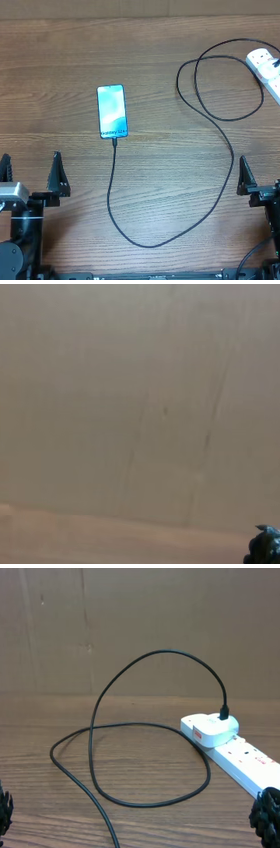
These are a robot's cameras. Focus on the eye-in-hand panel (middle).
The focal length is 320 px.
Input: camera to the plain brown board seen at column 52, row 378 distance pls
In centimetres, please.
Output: 58.9 centimetres
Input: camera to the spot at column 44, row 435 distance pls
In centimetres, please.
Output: 60.4 centimetres
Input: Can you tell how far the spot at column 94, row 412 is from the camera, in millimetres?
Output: 621 millimetres
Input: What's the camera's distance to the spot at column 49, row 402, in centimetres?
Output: 59.5 centimetres
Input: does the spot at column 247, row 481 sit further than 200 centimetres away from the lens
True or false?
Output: false
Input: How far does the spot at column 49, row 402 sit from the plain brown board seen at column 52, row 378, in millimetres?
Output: 43 millimetres
